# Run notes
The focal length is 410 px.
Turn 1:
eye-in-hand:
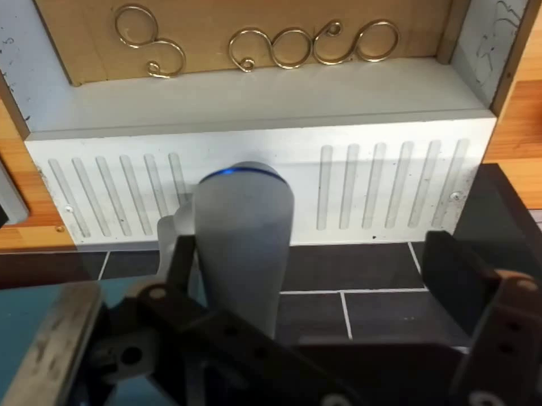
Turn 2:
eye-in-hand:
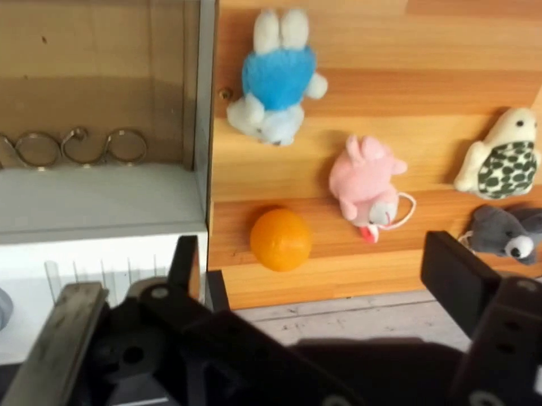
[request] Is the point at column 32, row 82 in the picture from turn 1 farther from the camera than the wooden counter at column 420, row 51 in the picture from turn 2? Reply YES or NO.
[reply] YES
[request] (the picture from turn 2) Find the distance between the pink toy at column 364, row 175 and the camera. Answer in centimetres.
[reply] 27.2
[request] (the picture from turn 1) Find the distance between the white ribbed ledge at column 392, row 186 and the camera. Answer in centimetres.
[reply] 32.2
